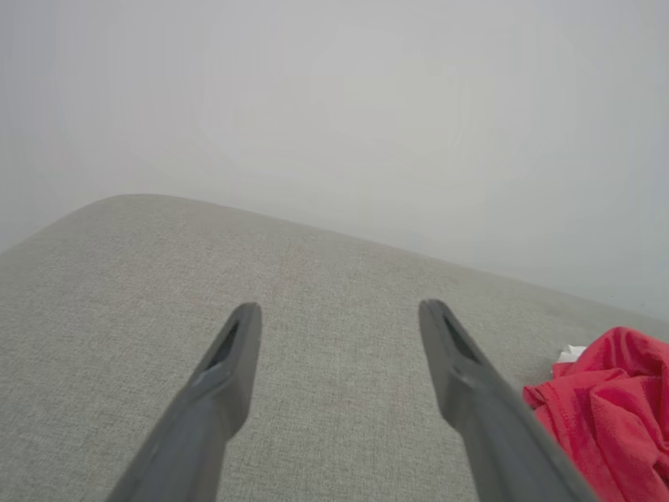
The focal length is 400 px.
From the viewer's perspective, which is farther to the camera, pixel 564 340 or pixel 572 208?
pixel 572 208

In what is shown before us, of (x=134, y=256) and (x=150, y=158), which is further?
(x=150, y=158)

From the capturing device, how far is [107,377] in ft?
0.806

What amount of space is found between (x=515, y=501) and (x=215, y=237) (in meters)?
0.420

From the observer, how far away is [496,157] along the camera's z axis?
2.121 ft

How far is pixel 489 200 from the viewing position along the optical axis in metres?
0.676

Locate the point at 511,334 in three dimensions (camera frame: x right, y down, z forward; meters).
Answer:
(0.176, 0.083, 0.381)

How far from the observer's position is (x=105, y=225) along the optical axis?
0.429m

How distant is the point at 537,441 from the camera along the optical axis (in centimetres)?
6.1

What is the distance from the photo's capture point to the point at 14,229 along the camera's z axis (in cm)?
75.9

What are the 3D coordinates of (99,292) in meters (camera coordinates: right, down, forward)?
(-0.190, 0.034, 0.319)

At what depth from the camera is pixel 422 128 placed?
636mm

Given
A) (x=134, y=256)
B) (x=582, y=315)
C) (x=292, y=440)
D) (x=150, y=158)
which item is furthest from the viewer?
(x=150, y=158)

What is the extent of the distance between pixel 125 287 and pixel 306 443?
204 millimetres

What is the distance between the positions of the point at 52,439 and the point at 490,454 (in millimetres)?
240

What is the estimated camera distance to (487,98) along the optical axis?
2.005 feet

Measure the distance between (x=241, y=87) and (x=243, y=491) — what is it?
579mm

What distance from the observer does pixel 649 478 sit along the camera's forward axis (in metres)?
0.200

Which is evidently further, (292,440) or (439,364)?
(292,440)

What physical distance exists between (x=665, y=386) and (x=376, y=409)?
7.59 inches

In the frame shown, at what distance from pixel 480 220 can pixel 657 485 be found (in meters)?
0.532

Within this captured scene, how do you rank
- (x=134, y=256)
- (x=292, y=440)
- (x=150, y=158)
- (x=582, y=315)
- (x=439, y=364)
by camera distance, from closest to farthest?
(x=439, y=364) < (x=292, y=440) < (x=134, y=256) < (x=582, y=315) < (x=150, y=158)

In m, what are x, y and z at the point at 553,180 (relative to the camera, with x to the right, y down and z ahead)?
(0.367, -0.118, 0.656)
